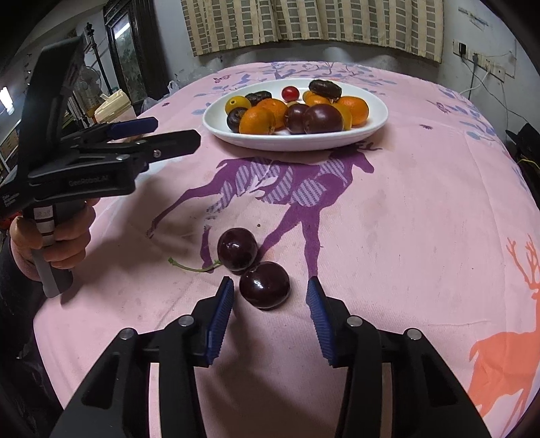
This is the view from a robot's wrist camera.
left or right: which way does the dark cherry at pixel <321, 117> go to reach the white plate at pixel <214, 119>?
left
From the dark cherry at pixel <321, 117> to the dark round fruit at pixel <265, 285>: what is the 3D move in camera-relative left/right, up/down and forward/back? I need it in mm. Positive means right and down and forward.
[-49, +134, -58]
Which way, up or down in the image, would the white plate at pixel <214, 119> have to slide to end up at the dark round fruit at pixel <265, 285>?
down
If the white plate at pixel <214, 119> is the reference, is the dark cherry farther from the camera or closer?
closer
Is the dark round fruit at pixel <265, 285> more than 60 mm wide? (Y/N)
N
